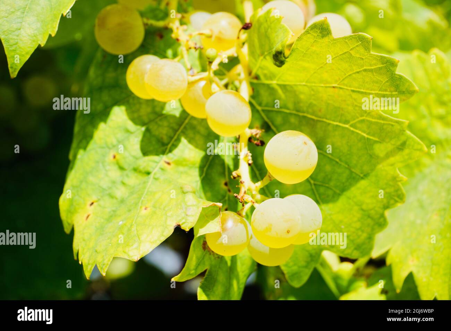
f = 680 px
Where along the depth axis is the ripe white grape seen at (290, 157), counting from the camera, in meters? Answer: 0.197 m
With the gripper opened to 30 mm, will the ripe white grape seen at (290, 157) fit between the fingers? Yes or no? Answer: yes
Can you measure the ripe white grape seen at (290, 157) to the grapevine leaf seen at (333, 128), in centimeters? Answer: 3.6 cm
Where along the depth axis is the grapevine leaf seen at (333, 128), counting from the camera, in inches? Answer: 8.9 in
